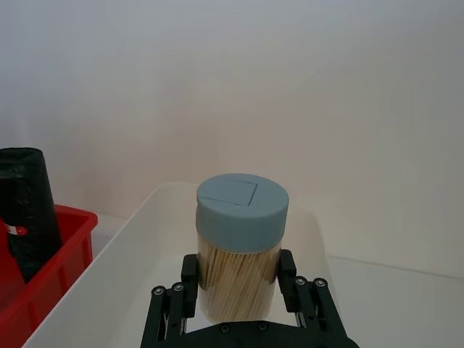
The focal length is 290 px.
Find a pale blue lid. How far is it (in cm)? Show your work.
Location: (242, 208)
Edges: (196, 209), (285, 216)
Size in pixels = √((285 - 196)² + (216 - 209)²) = 89 px
True size ≈ 4.2 cm
Depth = focal length · true size / size in pixels = 290 · 4.2 / 89 = 13.7 cm
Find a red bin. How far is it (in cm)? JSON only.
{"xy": [26, 304], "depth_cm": 24.0}
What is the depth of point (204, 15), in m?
0.330
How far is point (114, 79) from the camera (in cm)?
37.6
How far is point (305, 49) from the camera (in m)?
0.333
